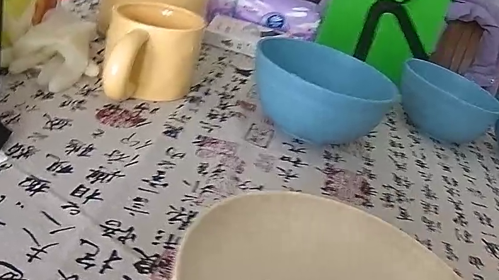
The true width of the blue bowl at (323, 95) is 12.7 centimeters.
